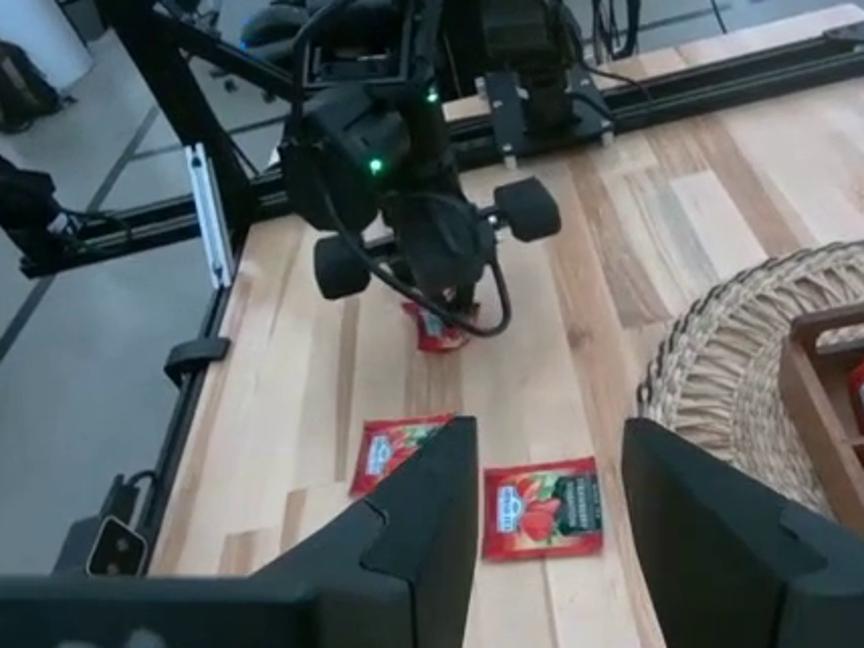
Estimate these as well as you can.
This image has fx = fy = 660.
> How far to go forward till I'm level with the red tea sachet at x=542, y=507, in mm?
About 252 mm
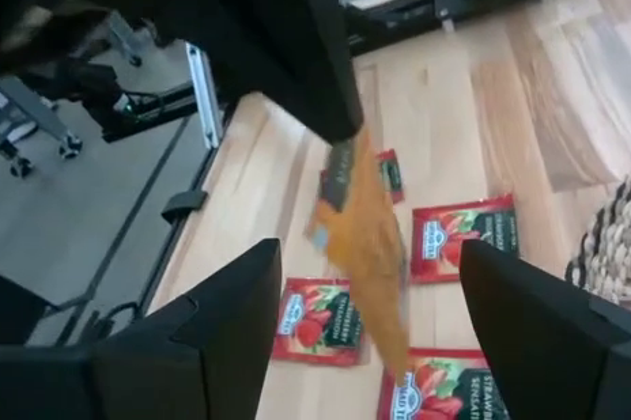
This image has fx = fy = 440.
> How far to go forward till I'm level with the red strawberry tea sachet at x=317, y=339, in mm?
About 155 mm
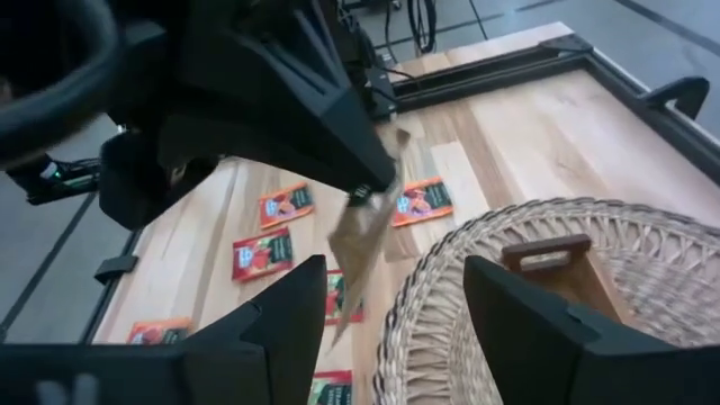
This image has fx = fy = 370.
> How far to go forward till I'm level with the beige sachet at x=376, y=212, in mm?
About 24 mm
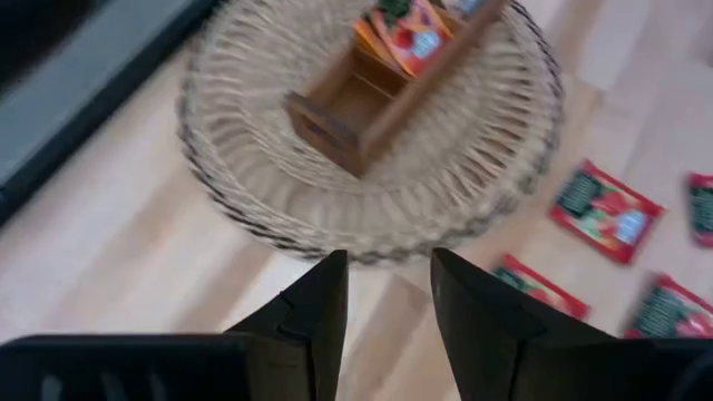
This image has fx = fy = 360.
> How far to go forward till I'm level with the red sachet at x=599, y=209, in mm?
About 189 mm
